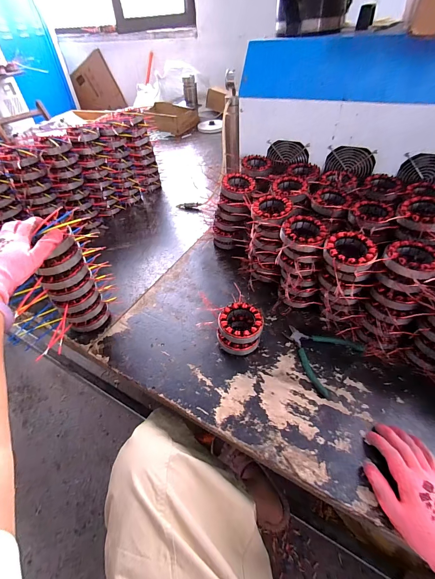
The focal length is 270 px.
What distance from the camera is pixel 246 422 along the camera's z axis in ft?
1.495

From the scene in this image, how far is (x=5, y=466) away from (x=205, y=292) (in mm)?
476

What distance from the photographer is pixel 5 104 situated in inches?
79.99

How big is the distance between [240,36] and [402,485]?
7.616 feet

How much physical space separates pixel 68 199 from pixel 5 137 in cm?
134.9

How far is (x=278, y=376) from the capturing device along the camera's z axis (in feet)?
1.693

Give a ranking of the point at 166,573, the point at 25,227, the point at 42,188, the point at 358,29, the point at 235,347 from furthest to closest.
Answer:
the point at 42,188 > the point at 358,29 > the point at 235,347 > the point at 25,227 > the point at 166,573

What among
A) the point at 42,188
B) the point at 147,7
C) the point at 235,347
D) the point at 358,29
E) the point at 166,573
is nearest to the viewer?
the point at 166,573

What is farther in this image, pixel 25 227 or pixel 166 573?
pixel 25 227

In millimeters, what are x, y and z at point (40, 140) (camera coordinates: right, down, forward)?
(-469, -395, 724)

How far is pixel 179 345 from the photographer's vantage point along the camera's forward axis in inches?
22.53

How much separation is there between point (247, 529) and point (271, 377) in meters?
0.241

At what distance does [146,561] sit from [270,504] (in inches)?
15.02

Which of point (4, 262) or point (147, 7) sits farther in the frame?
point (147, 7)

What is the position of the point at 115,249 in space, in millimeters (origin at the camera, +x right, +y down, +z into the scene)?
(-304, -119, 816)

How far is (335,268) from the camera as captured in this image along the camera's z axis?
48.1cm

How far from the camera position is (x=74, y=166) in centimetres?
76.2

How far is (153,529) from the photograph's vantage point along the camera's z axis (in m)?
0.379

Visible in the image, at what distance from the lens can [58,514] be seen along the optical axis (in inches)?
32.98

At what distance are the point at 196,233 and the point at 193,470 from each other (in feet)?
1.977

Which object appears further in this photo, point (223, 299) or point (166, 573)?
point (223, 299)

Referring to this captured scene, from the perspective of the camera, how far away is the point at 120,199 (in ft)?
3.078

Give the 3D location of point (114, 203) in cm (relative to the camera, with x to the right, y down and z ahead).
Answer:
(-35.2, -29.3, 93.3)
